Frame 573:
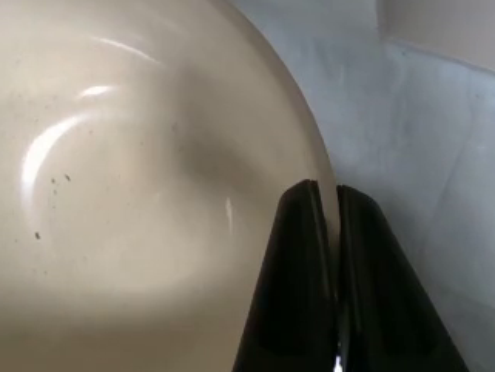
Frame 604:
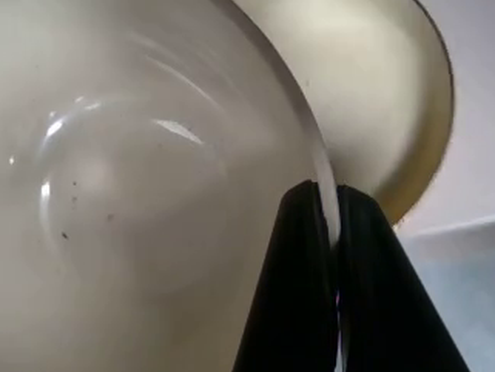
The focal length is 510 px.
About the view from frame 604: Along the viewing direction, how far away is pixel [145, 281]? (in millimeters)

Depth: 183 mm.

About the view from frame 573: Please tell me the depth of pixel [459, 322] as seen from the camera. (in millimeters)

627 mm, roughly.

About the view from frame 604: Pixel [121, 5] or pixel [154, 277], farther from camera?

The more distant is pixel [154, 277].

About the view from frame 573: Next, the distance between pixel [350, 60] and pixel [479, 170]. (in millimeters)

roughly 222 mm

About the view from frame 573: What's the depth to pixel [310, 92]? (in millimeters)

Roughly 698 mm.

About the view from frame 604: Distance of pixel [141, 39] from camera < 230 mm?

Yes

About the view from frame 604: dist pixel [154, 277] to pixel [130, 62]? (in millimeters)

Around 74 mm.

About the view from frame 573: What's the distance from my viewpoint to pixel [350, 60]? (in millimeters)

It's 680 mm away.

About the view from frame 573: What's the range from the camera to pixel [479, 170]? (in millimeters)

Somewhere near 627 mm.

